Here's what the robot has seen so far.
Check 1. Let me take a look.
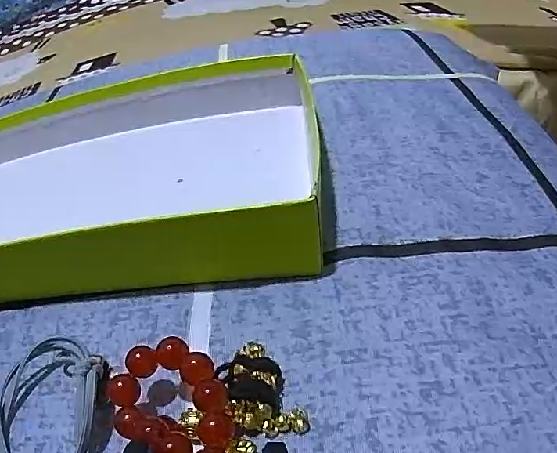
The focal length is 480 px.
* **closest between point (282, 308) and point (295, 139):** point (282, 308)
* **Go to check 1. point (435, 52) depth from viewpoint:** 341 millimetres
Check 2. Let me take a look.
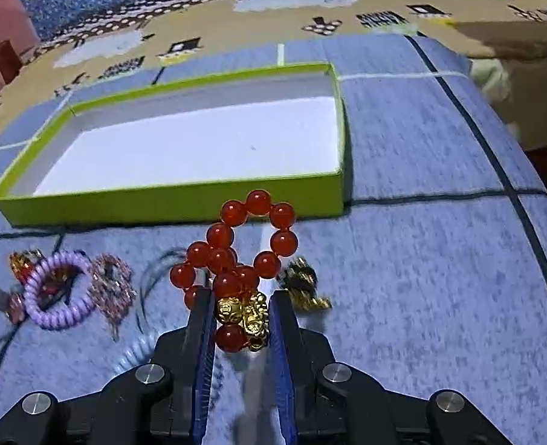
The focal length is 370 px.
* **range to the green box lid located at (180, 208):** 222 millimetres
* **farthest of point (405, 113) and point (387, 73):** point (387, 73)
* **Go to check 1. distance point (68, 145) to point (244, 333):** 209 millimetres
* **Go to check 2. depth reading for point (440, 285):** 171 millimetres
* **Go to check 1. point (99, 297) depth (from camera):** 178 millimetres
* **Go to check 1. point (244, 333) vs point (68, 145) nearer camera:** point (244, 333)
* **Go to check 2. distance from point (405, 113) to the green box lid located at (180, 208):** 189 millimetres
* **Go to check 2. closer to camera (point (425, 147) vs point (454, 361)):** point (454, 361)
